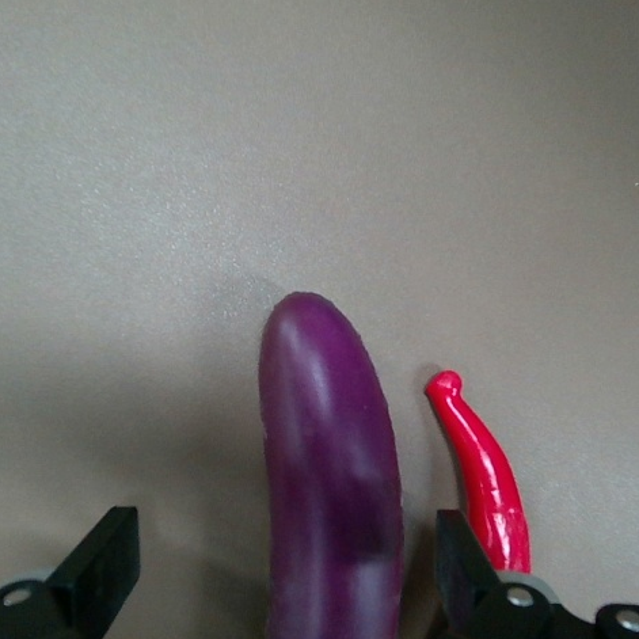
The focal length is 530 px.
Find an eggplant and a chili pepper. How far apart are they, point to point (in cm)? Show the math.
Eggplant: at (327, 429), depth ≈ 14.5 cm
Chili pepper: at (497, 517), depth ≈ 17.9 cm
Gap across the image ≈ 6.9 cm
Depth gap = 17.9 − 14.5 = 3.4 cm
Total distance = √(gap across the image² + depth gap²) = √(6.9² + 3.4²) = 7.7 cm
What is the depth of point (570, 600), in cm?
20.2
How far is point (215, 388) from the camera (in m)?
0.174
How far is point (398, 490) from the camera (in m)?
0.156
